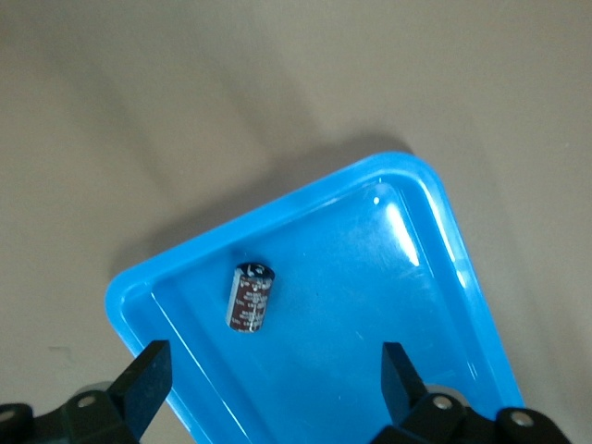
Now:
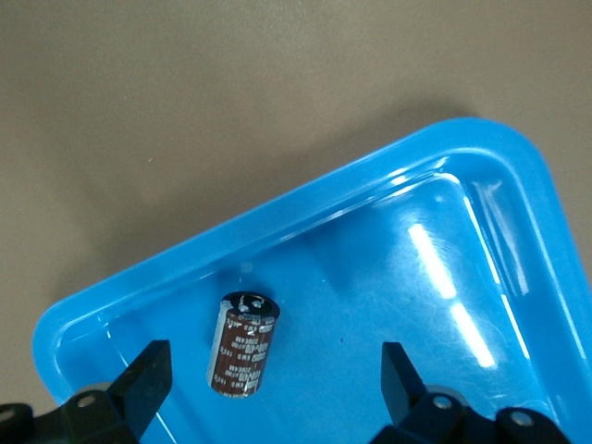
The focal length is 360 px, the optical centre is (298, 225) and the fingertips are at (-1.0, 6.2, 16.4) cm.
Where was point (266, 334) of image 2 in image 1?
[266, 290]
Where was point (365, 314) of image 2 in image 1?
[333, 277]
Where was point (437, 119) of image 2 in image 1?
[377, 151]
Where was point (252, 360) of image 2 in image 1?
[257, 307]
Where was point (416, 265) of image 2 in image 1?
[367, 244]
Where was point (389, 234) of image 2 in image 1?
[350, 223]
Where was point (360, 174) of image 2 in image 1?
[329, 184]
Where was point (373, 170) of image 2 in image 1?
[337, 181]
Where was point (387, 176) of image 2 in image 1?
[345, 187]
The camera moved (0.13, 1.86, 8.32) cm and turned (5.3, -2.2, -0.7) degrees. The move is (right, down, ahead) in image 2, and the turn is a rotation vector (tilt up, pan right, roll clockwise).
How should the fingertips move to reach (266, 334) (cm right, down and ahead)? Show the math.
Same point in image 1: (266, 290)
Lens distortion: small
With the camera's turn undone = (266, 290) rotated by (-5.3, 2.2, 0.7) degrees = (278, 325)
Disparity in x = 278 - 266 = 12 px
Pixels from centre = 278 - 298 = -20 px
Depth = (focal length × move right - pixels from centre × move ahead) / disparity = (360 × 0.13 - (-20) × 8.32) / 12 = (46.8 - (-166.4)) / 12 = 213.2 / 12 = 17.8 cm
Right of the camera = (x - centre x) × depth / focal length = (266 - 298) × 17.8 / 360 = -1.6 cm
Down from the camera = (y - centre y) × depth / focal length = (334 - 225) × 17.8 / 360 = 5.4 cm
Offset = (right, down, depth) - fingertips = (-1.6, 5.4, 17.8) - (-1.0, 6.2, 16.4) = (-0.6, -0.8, 1.4) cm
Between the fingers? maybe
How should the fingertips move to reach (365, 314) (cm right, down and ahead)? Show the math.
Same point in image 1: (333, 277)
Lens distortion: small
With the camera's turn undone = (333, 277) rotated by (-5.3, 2.2, 0.7) degrees = (347, 312)
Disparity in x = 347 - 365 = -18 px
Pixels from centre = 347 - 298 = 49 px
Depth = (focal length × move right - pixels from centre × move ahead) / disparity = (360 × 0.13 - 49 × 8.32) / (-18) = (46.8 - 407.68) / (-18) = -360.88 / (-18) = 20.0 cm
Right of the camera = (x - centre x) × depth / focal length = (365 - 298) × 20.0 / 360 = 3.7 cm
Down from the camera = (y - centre y) × depth / focal length = (314 - 225) × 20.0 / 360 = 4.9 cm
Offset = (right, down, depth) - fingertips = (3.7, 4.9, 20.0) - (-1.0, 6.2, 16.4) = (4.7, -1.3, 3.6) cm
Between the fingers? no
